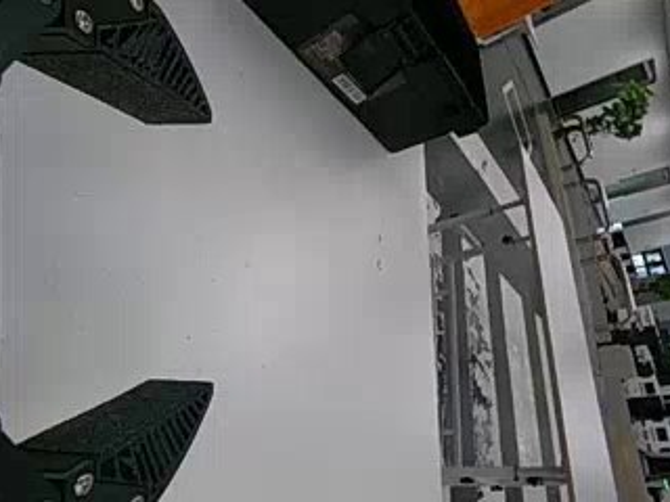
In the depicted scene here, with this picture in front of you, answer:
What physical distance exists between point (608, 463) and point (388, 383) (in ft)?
4.354

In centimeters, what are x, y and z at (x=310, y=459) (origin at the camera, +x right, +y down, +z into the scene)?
(-2.0, 17.6, 38.7)

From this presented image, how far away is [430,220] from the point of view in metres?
2.737

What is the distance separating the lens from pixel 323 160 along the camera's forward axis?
0.519 metres

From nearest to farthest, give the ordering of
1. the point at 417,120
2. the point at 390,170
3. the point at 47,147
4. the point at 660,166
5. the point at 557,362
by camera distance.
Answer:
the point at 47,147, the point at 417,120, the point at 390,170, the point at 557,362, the point at 660,166

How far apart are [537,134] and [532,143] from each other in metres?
0.246

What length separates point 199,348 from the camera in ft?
1.082

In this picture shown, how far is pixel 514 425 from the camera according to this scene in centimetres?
293.9

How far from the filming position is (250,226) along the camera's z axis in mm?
400

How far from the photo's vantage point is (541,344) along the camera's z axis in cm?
404.7

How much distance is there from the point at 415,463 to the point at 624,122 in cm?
874.9

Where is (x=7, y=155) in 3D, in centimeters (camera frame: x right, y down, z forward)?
(-17.9, -5.2, 26.5)

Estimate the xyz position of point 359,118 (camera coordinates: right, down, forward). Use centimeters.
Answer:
(3.3, -17.5, 59.8)

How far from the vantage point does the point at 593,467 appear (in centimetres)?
123.3

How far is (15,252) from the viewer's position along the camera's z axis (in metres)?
0.257

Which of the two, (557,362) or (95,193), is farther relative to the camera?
(557,362)

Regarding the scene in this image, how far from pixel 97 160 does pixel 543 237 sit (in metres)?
1.484

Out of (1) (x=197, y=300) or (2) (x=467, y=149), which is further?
(2) (x=467, y=149)

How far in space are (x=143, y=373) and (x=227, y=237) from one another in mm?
124

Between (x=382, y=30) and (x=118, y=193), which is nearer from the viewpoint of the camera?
(x=118, y=193)

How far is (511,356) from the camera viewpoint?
10.752ft

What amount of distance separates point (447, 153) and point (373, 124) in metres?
2.861

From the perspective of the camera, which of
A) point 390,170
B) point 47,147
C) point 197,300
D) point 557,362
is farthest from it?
point 557,362
